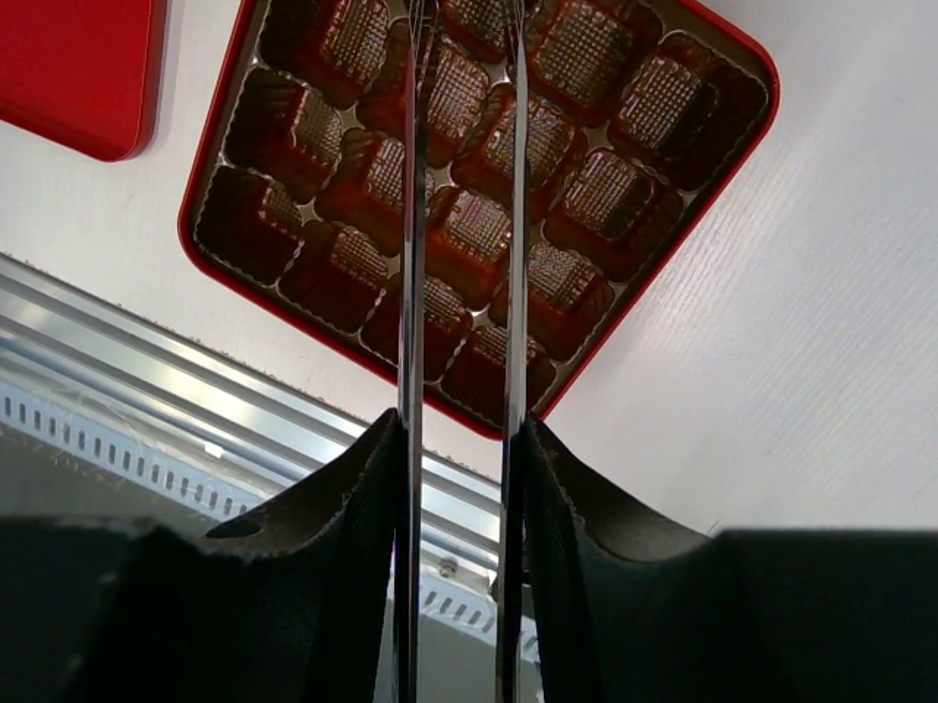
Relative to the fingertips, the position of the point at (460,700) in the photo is lower.
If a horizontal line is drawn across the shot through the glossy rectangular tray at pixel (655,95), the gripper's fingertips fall below it.
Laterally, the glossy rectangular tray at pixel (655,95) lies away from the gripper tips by 7.9 cm to the right.
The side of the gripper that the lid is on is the left.
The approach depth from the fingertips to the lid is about 20.4 cm.
